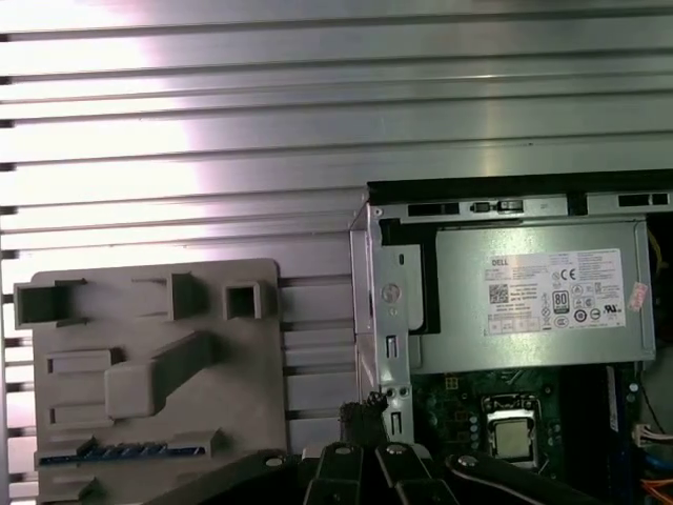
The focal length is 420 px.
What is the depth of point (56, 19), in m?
0.381
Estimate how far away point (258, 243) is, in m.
0.377
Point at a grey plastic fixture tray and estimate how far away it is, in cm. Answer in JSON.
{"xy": [252, 368], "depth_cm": 36.8}
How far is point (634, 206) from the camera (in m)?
0.217
